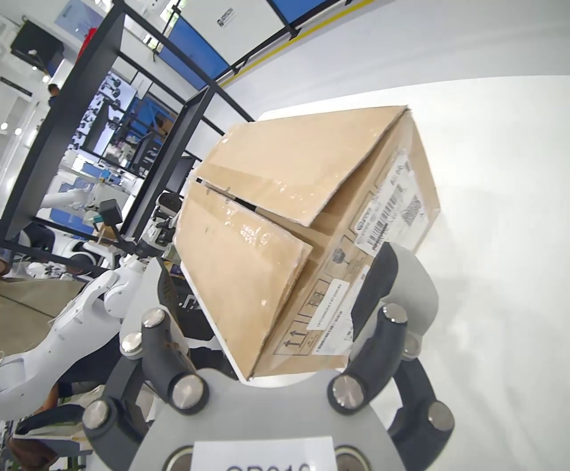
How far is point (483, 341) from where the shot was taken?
198 mm

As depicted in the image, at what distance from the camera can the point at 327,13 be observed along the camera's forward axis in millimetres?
2052

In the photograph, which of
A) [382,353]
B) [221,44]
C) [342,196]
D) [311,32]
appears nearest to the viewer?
[382,353]

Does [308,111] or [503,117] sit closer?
[503,117]

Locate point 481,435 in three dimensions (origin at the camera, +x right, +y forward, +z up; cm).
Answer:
(18.4, 17.3, -17.9)

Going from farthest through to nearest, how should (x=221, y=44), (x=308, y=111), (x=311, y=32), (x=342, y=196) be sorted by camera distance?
(x=221, y=44) → (x=311, y=32) → (x=308, y=111) → (x=342, y=196)

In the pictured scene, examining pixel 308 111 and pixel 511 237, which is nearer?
pixel 511 237

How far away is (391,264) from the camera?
8.8 centimetres

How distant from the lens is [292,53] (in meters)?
2.213

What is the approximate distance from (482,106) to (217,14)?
3.495 meters

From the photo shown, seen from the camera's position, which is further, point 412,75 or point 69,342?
point 412,75

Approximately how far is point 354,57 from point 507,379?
201.3 centimetres

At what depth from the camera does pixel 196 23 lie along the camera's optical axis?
2.690 meters

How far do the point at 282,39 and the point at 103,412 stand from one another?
3.504 m

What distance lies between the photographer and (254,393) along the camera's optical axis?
0.060m

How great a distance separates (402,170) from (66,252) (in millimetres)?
1274

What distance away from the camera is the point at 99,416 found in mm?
61

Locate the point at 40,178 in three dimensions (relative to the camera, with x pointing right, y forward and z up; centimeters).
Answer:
(-82.5, 69.8, 20.0)

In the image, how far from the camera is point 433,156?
293 millimetres

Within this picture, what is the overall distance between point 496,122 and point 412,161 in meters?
0.188

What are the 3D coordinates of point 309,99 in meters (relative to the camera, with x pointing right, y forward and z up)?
(0.249, 1.709, 1.098)

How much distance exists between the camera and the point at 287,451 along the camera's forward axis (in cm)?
4.9

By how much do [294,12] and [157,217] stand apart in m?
2.822
